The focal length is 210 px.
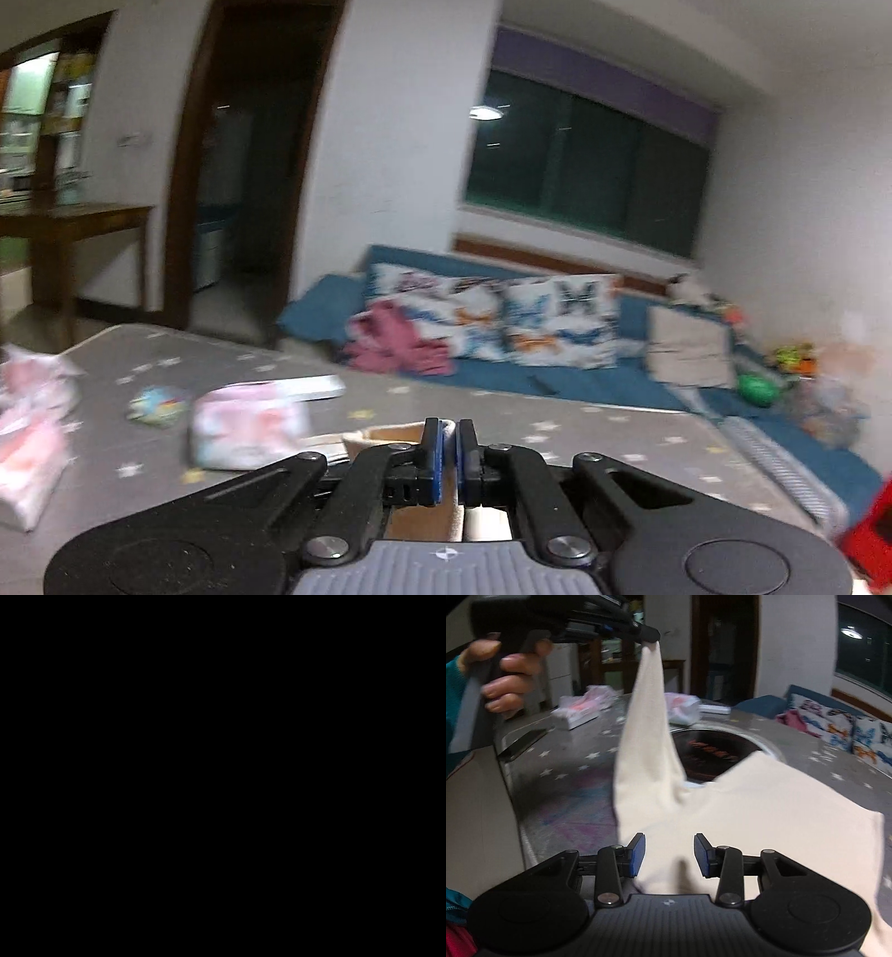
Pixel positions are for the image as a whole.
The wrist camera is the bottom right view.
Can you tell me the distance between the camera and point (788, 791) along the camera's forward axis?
0.272 metres

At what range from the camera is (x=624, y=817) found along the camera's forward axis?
0.761 feet

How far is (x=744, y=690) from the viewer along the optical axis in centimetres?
342.4

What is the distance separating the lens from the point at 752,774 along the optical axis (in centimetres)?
31.4

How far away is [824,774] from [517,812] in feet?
1.798

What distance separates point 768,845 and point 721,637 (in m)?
4.401

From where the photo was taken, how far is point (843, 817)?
0.740 ft

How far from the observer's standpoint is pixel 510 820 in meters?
0.233

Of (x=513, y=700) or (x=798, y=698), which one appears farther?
(x=798, y=698)

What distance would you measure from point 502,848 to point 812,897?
0.301 m

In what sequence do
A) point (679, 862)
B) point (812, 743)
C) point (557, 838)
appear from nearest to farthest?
point (679, 862) < point (557, 838) < point (812, 743)

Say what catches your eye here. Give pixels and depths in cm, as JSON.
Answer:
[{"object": "cream-white cotton garment", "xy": [766, 812], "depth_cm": 23.6}, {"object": "grey star-patterned desk", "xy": [571, 762], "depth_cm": 36.2}, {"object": "round dark inset plate", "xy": [713, 756], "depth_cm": 38.4}]

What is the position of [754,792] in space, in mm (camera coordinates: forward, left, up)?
(271, -119, -7)

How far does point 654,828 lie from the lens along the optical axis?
21.9 cm

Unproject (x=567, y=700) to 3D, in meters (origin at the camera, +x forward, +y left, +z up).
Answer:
(0.478, 0.276, 0.239)

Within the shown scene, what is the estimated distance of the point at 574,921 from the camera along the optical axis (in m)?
0.043

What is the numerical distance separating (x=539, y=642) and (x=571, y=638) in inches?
2.45

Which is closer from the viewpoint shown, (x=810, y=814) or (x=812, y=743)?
(x=810, y=814)
